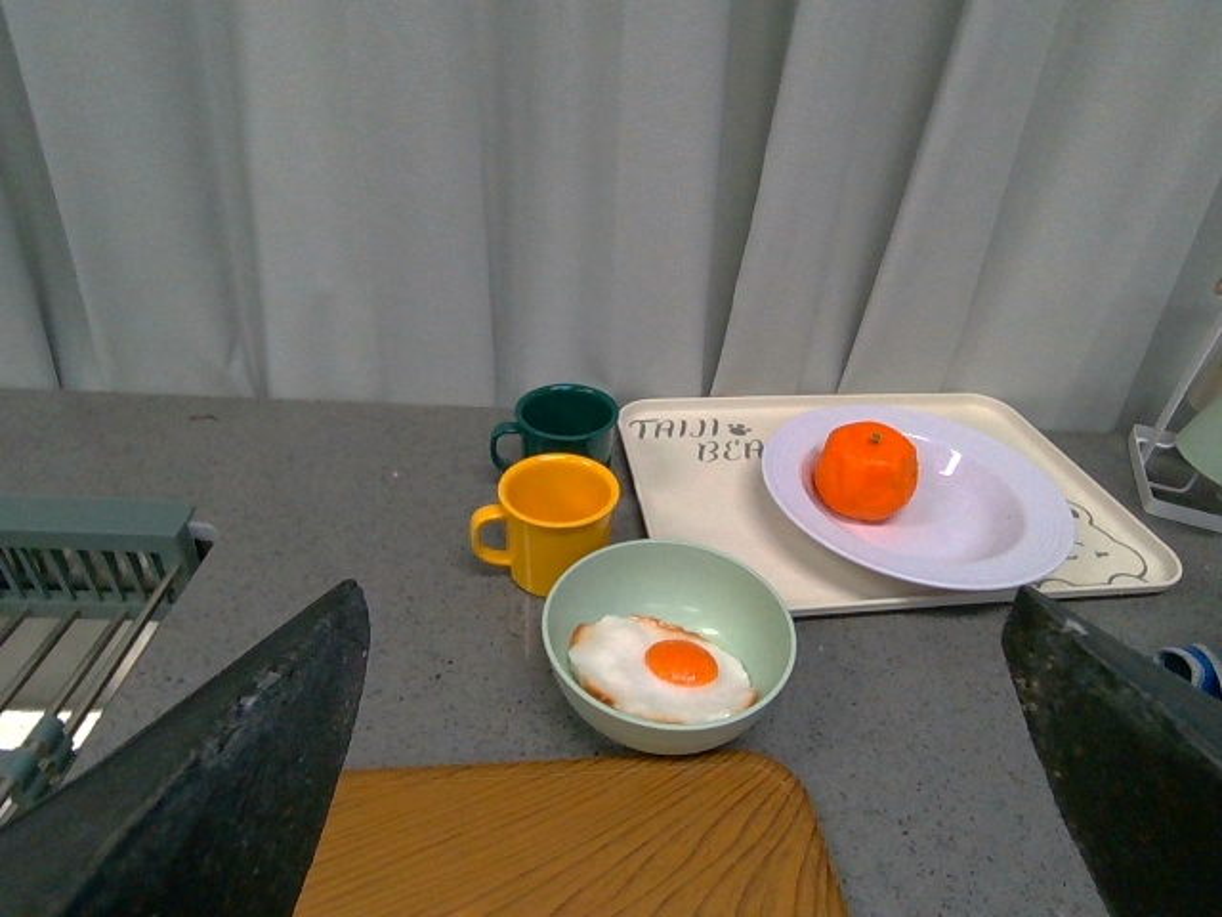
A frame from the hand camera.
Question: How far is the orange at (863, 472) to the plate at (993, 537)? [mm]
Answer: 119 millimetres

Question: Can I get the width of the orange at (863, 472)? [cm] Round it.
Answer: 7 centimetres

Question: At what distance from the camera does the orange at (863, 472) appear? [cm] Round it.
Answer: 54 centimetres

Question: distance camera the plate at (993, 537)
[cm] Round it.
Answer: 57 centimetres

